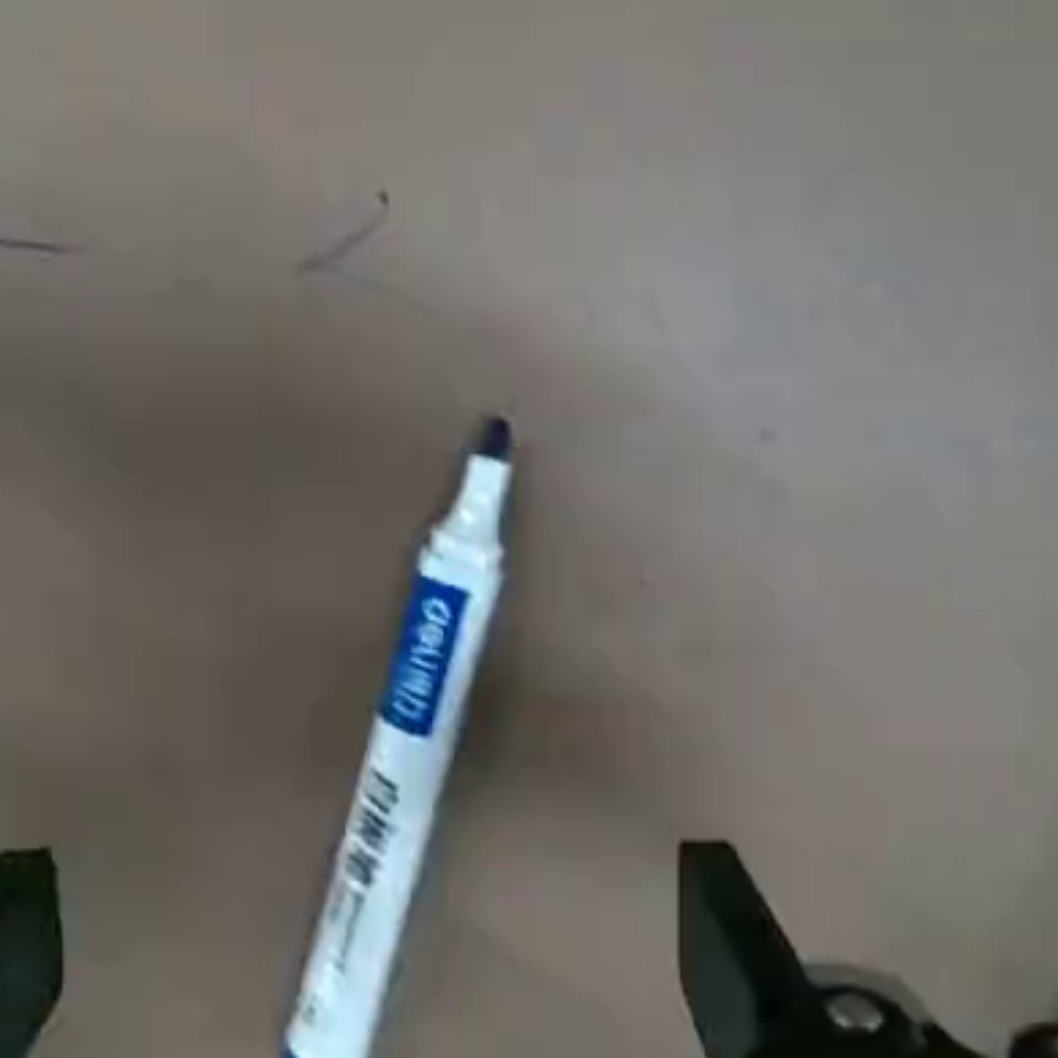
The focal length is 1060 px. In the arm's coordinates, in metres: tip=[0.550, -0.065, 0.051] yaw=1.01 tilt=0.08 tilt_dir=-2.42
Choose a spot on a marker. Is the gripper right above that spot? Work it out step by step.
Marker: pixel (461, 572)
Going straight down, the gripper lands at: (403, 766)
Gap right in the image ≈ 0.011 m
Gap up in the image ≈ 0.035 m
Image right, in the arm's axes = (cos(yaw), sin(yaw)) = (cos(1.01), sin(1.01)) = (0.532, 0.847)
Image up, in the arm's axes = (-sin(yaw), cos(yaw)) = (-0.847, 0.532)
Move = gap right · image right + gap up · image up = 0.011 · (0.532, 0.847) + 0.035 · (-0.847, 0.532) = (-0.024, 0.028) m
Goal = tip + move = (0.550, -0.065) + (-0.024, 0.028) = (0.526, -0.037) m
Distance to move = √((-0.024)² + 0.028²) = 0.037 m
Lined up (within 0.02 m)? 0.037 ≥ 0.02, so no
